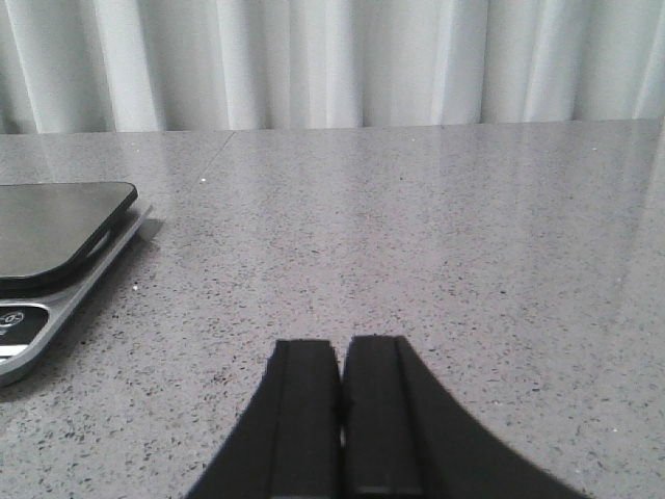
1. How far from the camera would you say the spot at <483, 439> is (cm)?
roughly 7.3 cm
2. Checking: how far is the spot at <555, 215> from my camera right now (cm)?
roughly 40.4 cm
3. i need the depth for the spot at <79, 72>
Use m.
roughly 0.686 m
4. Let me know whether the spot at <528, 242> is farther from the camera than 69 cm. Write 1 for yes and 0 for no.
0
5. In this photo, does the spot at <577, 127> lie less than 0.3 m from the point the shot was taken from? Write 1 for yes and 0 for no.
0
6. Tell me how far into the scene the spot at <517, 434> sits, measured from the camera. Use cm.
roughly 20.9 cm
